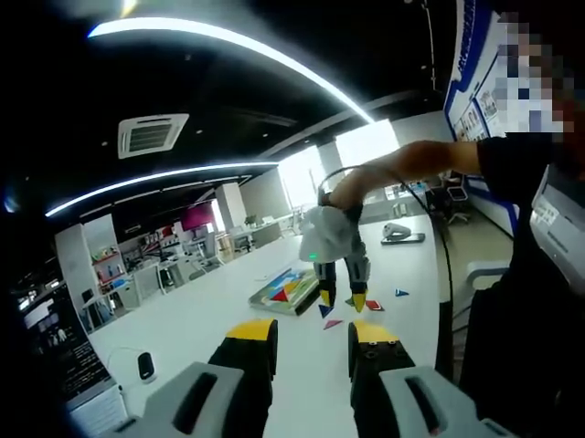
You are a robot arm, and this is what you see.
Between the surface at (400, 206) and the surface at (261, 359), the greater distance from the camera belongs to the surface at (400, 206).
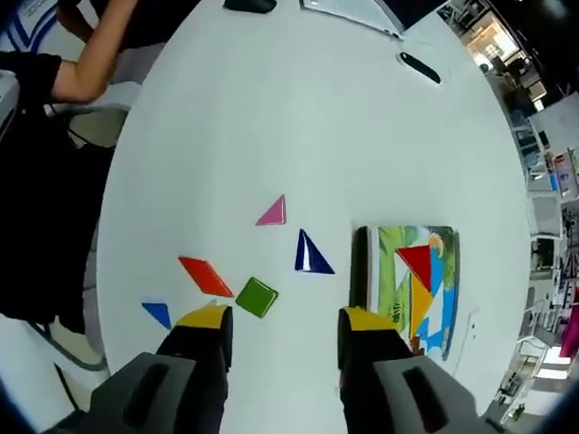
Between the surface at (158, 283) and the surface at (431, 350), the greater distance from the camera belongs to the surface at (431, 350).
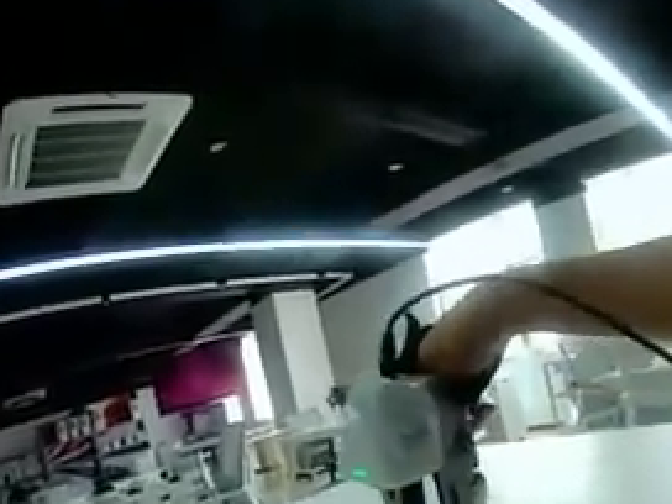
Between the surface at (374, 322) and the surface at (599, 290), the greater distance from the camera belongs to the surface at (374, 322).
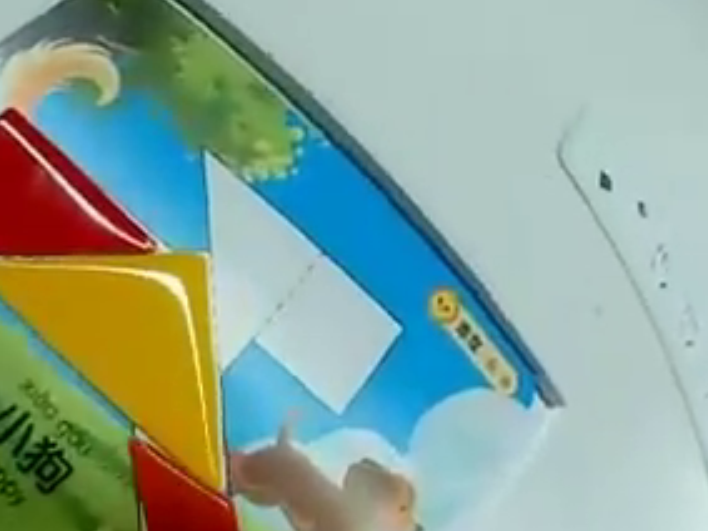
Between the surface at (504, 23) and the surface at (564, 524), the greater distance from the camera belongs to the surface at (504, 23).
